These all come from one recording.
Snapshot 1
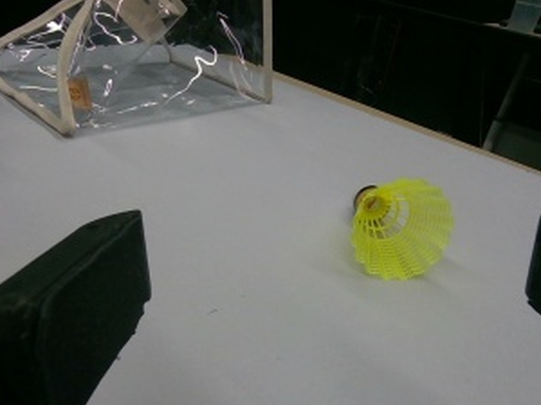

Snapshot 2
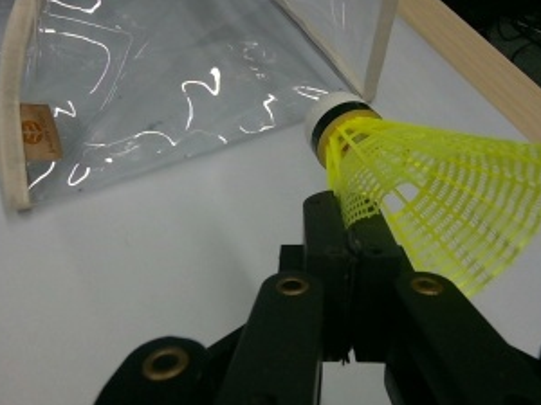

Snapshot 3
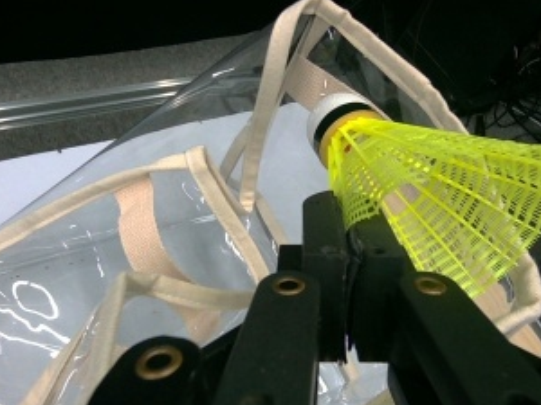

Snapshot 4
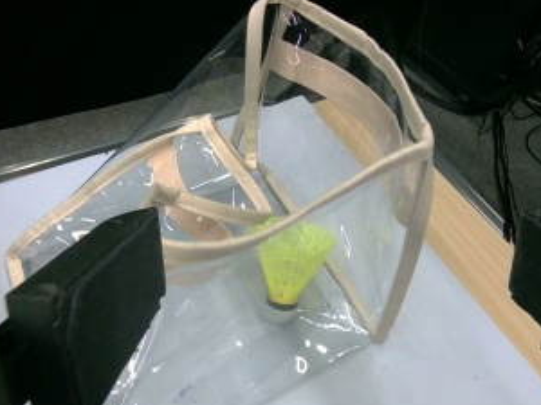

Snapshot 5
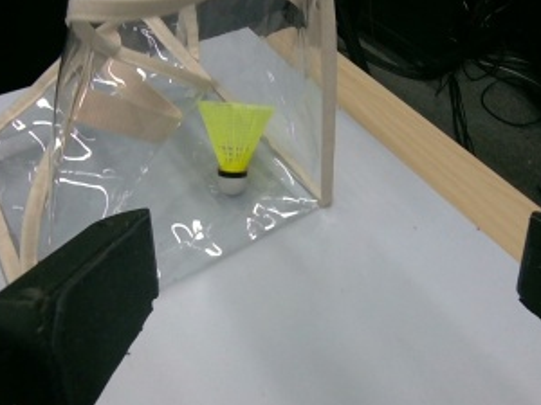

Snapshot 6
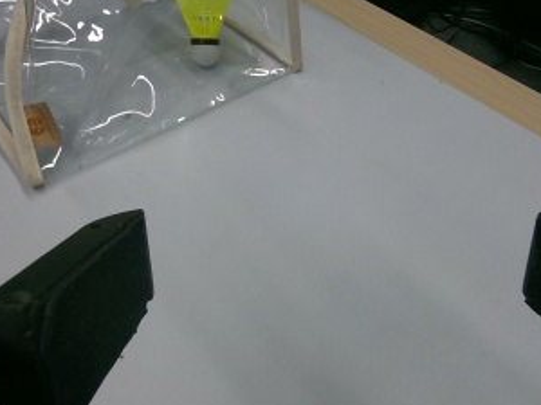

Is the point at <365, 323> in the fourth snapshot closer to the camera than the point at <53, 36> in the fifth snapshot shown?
yep
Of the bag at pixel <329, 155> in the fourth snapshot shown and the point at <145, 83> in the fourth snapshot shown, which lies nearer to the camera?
bag at pixel <329, 155> in the fourth snapshot shown
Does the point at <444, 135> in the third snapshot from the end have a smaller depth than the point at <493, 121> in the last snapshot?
nope
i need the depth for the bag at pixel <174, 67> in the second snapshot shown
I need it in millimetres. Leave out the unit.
300
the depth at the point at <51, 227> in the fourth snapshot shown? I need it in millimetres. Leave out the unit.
328
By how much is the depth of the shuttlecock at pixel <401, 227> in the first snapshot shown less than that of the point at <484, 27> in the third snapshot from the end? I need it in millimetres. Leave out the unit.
1038
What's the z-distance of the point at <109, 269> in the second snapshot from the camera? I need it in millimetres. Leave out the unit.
218
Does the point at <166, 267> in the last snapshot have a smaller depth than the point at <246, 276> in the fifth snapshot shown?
yep
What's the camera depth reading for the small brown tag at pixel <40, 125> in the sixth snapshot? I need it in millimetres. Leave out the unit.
293
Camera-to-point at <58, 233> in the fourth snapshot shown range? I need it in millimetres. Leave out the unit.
349
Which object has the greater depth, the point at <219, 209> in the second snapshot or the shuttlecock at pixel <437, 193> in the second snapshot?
point at <219, 209> in the second snapshot
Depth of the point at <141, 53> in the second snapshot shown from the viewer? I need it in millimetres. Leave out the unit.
304
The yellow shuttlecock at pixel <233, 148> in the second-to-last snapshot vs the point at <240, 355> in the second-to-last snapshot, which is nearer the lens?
point at <240, 355> in the second-to-last snapshot
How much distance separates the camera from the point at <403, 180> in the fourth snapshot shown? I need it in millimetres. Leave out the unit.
197
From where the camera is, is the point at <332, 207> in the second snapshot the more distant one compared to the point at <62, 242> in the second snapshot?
nope
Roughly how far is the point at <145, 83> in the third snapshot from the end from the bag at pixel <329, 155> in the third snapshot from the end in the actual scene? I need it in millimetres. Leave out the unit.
943
